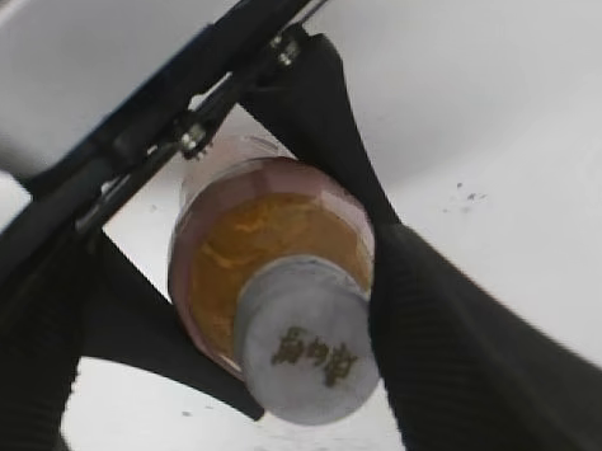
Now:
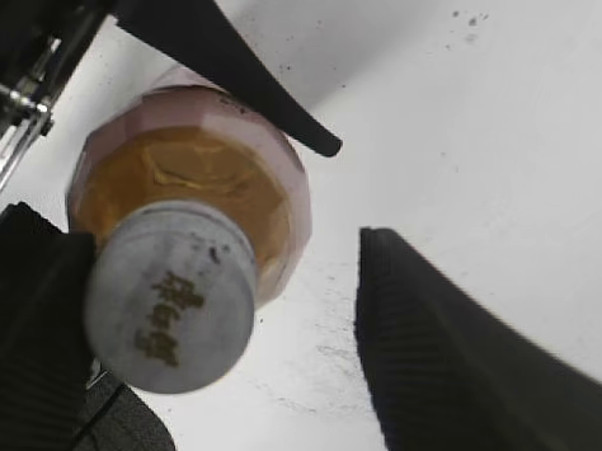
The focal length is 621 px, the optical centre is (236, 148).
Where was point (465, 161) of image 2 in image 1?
hidden
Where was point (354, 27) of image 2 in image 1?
[379, 155]
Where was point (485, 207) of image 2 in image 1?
hidden
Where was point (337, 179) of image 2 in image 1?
hidden
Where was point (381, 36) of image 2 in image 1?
[399, 172]
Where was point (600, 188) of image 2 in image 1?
hidden
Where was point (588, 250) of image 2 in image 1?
hidden
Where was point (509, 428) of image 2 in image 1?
on the gripper
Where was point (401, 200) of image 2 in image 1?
hidden
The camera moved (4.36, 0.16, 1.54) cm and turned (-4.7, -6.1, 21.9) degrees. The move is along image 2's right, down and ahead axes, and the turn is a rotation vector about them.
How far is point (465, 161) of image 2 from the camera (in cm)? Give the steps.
Match in image 1: hidden, so can't triangulate
Depth ~ 32.2 cm
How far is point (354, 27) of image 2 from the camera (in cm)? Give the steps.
Match in image 1: (379, 155)
Lens distortion: small
Corrected for the turn = (379, 155) rotated by (4.7, 6.1, -21.9) degrees = (432, 36)
Parallax in x = 432 - 354 = 78 px
Pixels from centre = 432 - 236 = 196 px
Depth = (focal length * move right - pixels from centre * move ahead) / parallax = (621 * 4.36 - 196 * 1.54) / 78 = (2707.56 - 301.84) / 78 = 2405.72 / 78 = 30.8 cm
